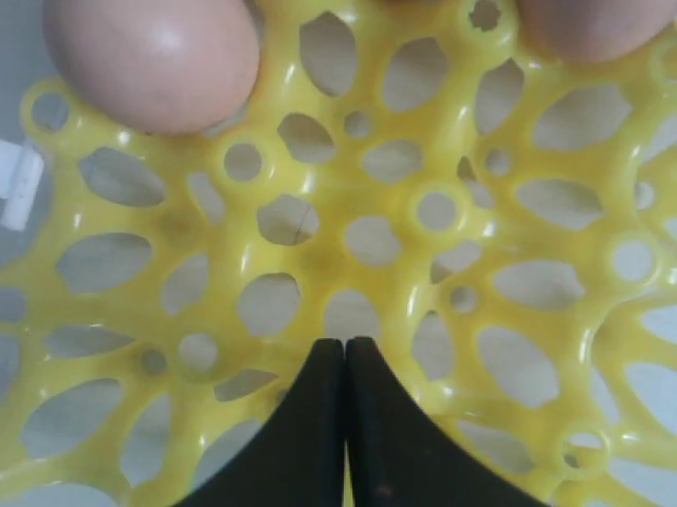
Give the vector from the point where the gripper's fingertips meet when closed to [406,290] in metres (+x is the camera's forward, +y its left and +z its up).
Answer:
(0.018, -0.017, 0.018)

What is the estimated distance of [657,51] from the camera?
124 millimetres

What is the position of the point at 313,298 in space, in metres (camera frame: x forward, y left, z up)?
(0.160, 0.007, -0.020)

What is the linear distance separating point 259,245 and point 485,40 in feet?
0.250

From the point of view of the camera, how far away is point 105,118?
12.8 cm

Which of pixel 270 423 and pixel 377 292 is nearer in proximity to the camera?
pixel 270 423

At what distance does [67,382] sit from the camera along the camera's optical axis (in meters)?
0.153

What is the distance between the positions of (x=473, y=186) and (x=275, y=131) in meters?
0.064

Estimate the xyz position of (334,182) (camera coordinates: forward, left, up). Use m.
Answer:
(0.138, 0.001, 0.014)

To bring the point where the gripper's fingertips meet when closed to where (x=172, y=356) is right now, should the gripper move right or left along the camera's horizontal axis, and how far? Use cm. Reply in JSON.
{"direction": "left", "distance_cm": 4.3}

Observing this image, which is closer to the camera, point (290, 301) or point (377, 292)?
point (377, 292)

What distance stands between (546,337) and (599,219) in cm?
3.5

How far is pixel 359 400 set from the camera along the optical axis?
0.089 meters

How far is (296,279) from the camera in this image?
0.164m

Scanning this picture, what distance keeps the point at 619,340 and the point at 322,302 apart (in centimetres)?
9.2

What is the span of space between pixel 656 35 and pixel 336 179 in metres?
0.083

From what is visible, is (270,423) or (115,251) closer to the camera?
(270,423)

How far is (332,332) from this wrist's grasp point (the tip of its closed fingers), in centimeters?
4.6

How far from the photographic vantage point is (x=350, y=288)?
0.160m

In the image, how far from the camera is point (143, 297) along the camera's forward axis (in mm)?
144

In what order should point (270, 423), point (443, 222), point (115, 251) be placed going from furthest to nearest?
point (115, 251) → point (443, 222) → point (270, 423)

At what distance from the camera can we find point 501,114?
15.7 centimetres

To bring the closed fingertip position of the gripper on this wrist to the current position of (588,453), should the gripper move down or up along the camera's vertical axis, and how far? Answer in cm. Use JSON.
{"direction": "down", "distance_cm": 2.2}

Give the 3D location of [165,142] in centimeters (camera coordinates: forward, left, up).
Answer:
(13.6, 4.5, 2.4)

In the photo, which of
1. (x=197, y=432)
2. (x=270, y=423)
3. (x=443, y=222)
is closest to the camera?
(x=270, y=423)

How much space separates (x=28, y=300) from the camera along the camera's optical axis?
134 millimetres

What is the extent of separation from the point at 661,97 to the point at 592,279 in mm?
46
